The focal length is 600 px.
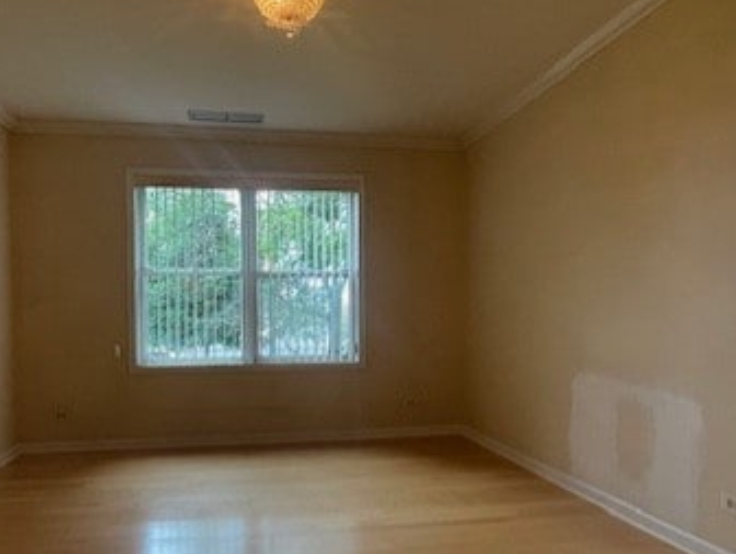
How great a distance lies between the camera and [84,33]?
3457 mm

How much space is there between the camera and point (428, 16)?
3.43 metres

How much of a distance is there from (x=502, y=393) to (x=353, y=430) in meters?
1.41

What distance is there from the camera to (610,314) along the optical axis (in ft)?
12.0

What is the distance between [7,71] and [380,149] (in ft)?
10.0

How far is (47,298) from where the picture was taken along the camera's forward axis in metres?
4.89

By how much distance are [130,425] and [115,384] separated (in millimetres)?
389

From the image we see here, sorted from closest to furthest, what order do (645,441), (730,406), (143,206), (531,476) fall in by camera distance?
1. (730,406)
2. (645,441)
3. (531,476)
4. (143,206)

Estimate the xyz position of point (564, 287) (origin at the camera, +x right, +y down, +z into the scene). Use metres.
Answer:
(1.30, 0.10, 4.15)

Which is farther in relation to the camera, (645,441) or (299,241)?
(299,241)

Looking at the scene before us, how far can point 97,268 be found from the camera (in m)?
5.02

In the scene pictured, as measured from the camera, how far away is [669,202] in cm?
322

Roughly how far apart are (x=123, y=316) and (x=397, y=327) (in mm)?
2465

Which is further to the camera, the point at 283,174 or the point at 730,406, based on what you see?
the point at 283,174

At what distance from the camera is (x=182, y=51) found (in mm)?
3732

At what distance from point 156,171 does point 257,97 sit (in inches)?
51.3

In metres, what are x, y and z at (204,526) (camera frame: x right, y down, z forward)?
(-0.92, 1.40, 3.17)

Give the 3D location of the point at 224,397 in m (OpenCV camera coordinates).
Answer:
(-1.30, 1.10, 5.21)

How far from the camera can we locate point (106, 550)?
2796 millimetres

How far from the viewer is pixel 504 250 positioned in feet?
16.5

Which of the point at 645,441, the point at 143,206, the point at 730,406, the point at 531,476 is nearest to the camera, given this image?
the point at 730,406

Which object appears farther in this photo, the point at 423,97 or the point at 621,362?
the point at 423,97

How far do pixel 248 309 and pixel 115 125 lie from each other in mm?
1927
